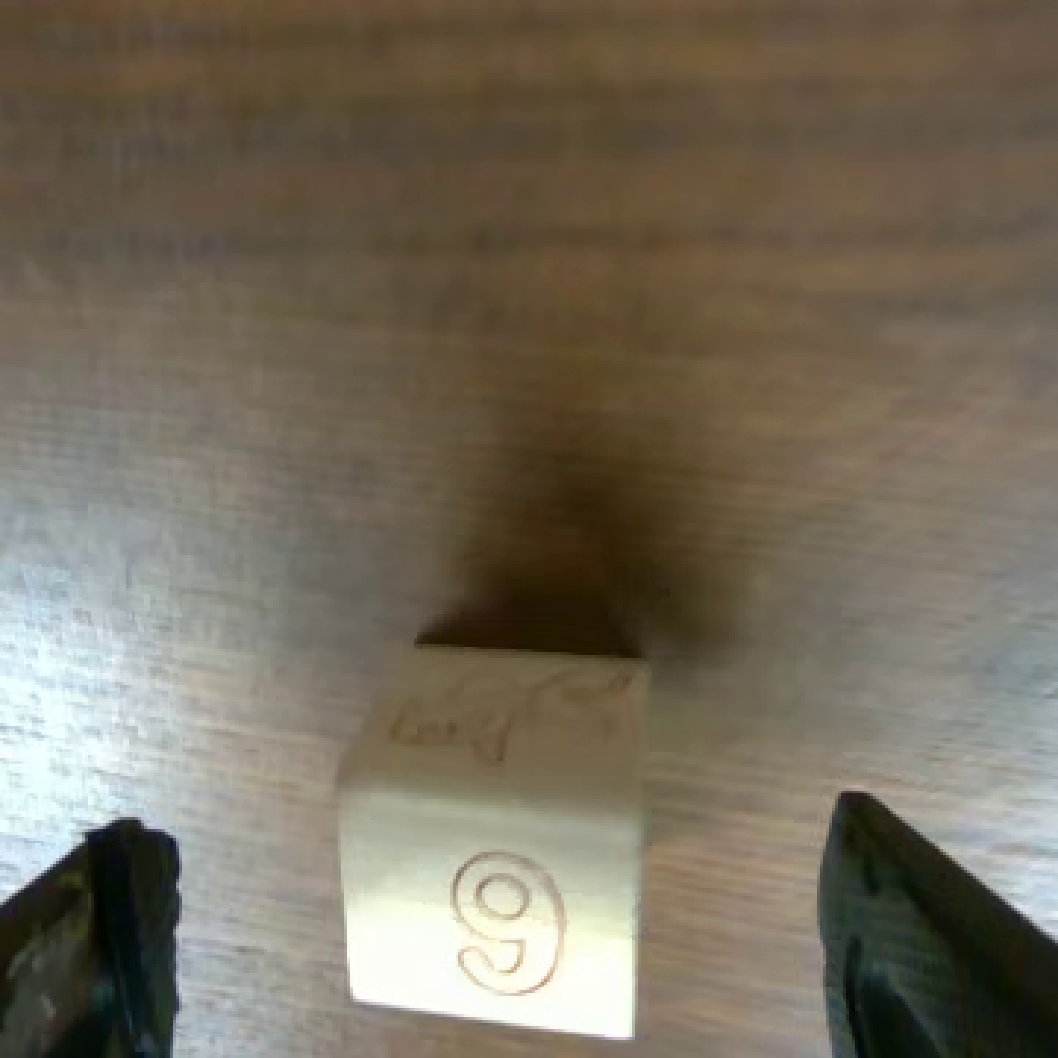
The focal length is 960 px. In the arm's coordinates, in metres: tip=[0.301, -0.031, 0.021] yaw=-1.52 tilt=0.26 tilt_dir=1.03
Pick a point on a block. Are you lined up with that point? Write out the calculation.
Block: at (495, 821)
Going straight down, the gripper lands at: (455, 868)
Gap right in the image ≈ 0.006 m
Gap up in the image ≈ 0.010 m
Image right, in the arm's axes = (cos(yaw), sin(yaw)) = (cos(-1.52), sin(-1.52)) = (0.051, -0.999)
Image up, in the arm's axes = (-sin(yaw), cos(yaw)) = (0.999, 0.051)
Move = gap right × image right + gap up × image up = 0.006 × (0.051, -0.999) + 0.010 × (0.999, 0.051) = (0.010, -0.005) m
New position = tip + move = (0.301, -0.031) + (0.010, -0.005) = (0.311, -0.036) m
Length of the move = √(0.010² + (-0.005)²) = 0.011 m
Lined up (within 0.02 m)? 0.011 < 0.02, so yes
